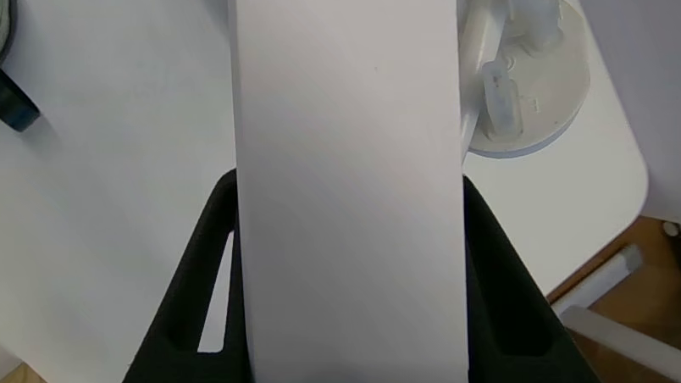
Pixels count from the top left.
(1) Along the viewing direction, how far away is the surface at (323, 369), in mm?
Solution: The camera sees the surface at (323, 369) at a depth of 81 millimetres.
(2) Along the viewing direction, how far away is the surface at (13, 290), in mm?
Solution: The camera sees the surface at (13, 290) at a depth of 240 millimetres.
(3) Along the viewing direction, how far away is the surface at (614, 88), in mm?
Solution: The camera sees the surface at (614, 88) at a depth of 385 millimetres.
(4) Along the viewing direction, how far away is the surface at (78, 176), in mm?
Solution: The camera sees the surface at (78, 176) at a depth of 248 millimetres.
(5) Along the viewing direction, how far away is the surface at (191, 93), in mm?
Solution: The camera sees the surface at (191, 93) at a depth of 266 millimetres.
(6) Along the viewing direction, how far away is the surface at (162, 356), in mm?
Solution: The camera sees the surface at (162, 356) at a depth of 81 millimetres.
